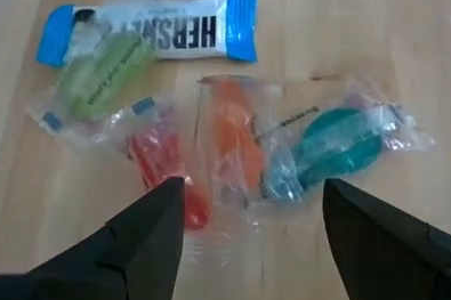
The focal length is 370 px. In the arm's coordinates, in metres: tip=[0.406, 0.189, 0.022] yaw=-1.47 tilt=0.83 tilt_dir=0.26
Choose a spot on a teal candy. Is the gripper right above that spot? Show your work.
Teal candy: at (333, 147)
Spot straight below the gripper: (270, 218)
Error right in the image ≈ 0.023 m
Error up in the image ≈ 0.021 m
Image right, in the arm's axes = (cos(yaw), sin(yaw)) = (cos(-1.47), sin(-1.47)) = (0.101, -0.995)
Image up, in the arm's axes = (-sin(yaw), cos(yaw)) = (0.995, 0.101)
Move = error right × image right + error up × image up = 0.023 × (0.101, -0.995) + 0.021 × (0.995, 0.101) = (0.023, -0.021) m
Target = tip + move = (0.406, 0.189) + (0.023, -0.021) = (0.429, 0.168) m
Length of the move = √(0.023² + (-0.021)²) = 0.031 m
Lined up (within 0.02 m)? 0.031 ≥ 0.02, so no
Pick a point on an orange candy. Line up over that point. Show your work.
Orange candy: at (233, 144)
Spot straight below the gripper: (270, 218)
Error right in the image ≈ -0.009 m
Error up in the image ≈ 0.019 m
Image right, in the arm's axes = (cos(yaw), sin(yaw)) = (cos(-1.47), sin(-1.47)) = (0.101, -0.995)
Image up, in the arm's axes = (-sin(yaw), cos(yaw)) = (0.995, 0.101)
Move = error right × image right + error up × image up = -0.009 × (0.101, -0.995) + 0.019 × (0.995, 0.101) = (0.018, 0.011) m
Target = tip + move = (0.406, 0.189) + (0.018, 0.011) = (0.424, 0.200) m
Length of the move = √(0.018² + 0.011²) = 0.021 m
Lined up before the move (within 0.02 m)? 0.021 ≥ 0.02, so no
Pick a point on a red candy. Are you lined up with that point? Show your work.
Red candy: at (164, 165)
Spot straight below the gripper: (270, 218)
Error right in the image ≈ -0.035 m
Error up in the image ≈ 0.016 m
Image right, in the arm's axes = (cos(yaw), sin(yaw)) = (cos(-1.47), sin(-1.47)) = (0.101, -0.995)
Image up, in the arm's axes = (-sin(yaw), cos(yaw)) = (0.995, 0.101)
Move = error right × image right + error up × image up = -0.035 × (0.101, -0.995) + 0.016 × (0.995, 0.101) = (0.012, 0.036) m
Target = tip + move = (0.406, 0.189) + (0.012, 0.036) = (0.418, 0.225) m
Length of the move = √(0.012² + 0.036²) = 0.038 m
Lined up (within 0.02 m)? 0.038 ≥ 0.02, so no
